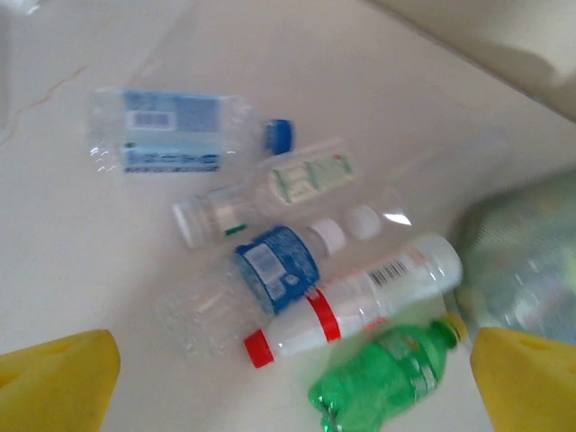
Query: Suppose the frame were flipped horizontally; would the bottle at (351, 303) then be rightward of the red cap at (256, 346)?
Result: No
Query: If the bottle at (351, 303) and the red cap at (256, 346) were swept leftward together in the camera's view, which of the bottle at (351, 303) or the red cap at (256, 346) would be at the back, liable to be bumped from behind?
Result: The bottle
